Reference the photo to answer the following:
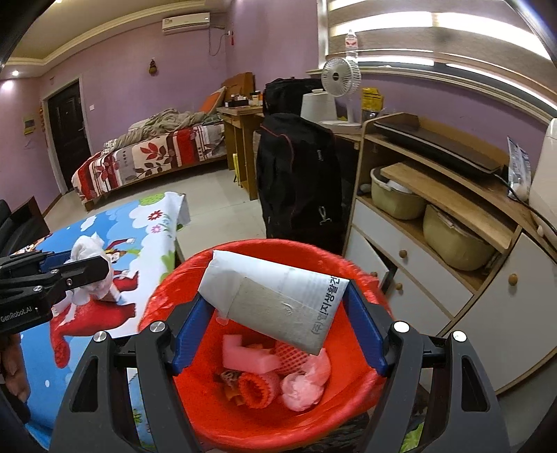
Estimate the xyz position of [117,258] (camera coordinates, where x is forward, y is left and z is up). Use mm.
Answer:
(322, 310, -54)

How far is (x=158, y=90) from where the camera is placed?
2.511 meters

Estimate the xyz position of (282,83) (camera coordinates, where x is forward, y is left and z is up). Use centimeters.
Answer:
(83.0, -1.1, 68.2)

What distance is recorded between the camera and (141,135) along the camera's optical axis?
212.9cm

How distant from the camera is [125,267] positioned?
305 millimetres

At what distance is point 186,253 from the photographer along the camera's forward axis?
1.263m

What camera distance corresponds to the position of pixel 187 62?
244.6 centimetres

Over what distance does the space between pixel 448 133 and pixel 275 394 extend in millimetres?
870

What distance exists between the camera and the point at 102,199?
201.3 centimetres

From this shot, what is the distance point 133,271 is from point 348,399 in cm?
35.7

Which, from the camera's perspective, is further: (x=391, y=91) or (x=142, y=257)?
(x=391, y=91)

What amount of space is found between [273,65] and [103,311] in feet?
6.517

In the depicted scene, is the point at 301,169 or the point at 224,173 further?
the point at 224,173

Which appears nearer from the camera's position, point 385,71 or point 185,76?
point 385,71

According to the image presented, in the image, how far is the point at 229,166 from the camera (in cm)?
226.2

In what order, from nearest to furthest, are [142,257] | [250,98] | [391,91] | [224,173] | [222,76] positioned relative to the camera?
1. [142,257]
2. [391,91]
3. [250,98]
4. [224,173]
5. [222,76]

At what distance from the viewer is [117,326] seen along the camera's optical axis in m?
0.211

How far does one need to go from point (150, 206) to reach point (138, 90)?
350.3 cm

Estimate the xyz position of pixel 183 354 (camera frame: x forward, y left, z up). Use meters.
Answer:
(0.067, 0.037, -0.048)

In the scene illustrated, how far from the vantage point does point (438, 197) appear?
35.5cm

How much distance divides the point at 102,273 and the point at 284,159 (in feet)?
2.139

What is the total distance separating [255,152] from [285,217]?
31.32 inches

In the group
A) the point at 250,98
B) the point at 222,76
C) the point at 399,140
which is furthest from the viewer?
the point at 222,76
